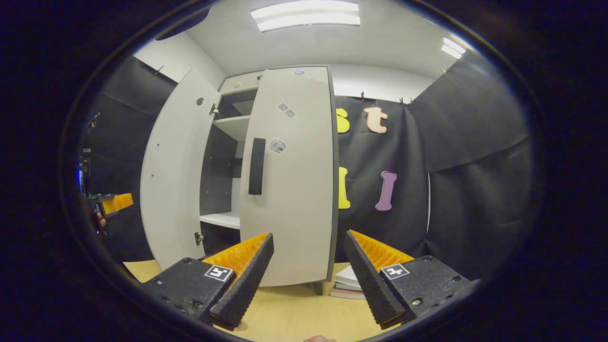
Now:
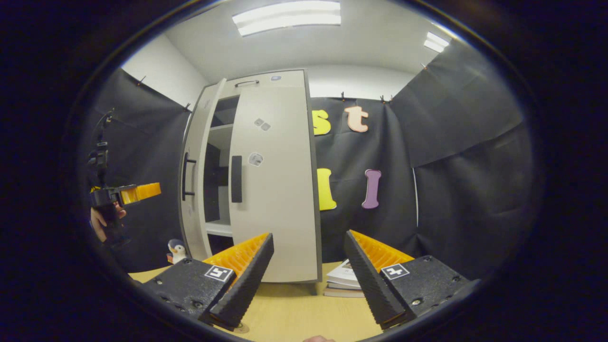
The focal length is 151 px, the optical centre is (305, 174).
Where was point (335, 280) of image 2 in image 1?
[343, 281]
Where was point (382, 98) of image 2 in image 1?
[401, 100]
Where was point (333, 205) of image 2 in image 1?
[347, 205]
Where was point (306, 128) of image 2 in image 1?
[329, 122]
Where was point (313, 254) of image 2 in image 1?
[326, 253]
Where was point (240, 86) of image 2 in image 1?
[262, 78]
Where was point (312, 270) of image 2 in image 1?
[322, 270]
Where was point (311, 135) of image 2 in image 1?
[334, 130]
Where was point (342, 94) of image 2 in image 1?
[362, 94]
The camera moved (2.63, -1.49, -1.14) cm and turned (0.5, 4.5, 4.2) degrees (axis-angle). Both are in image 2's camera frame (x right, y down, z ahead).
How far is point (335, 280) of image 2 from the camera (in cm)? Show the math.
Match in image 1: (343, 281)
Lens distortion: too large to triangulate
Depth by eye ~ 41.9 cm
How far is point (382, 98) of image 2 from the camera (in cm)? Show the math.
Match in image 1: (401, 100)
Lens distortion: too large to triangulate
Depth by eye ~ 108.3 cm
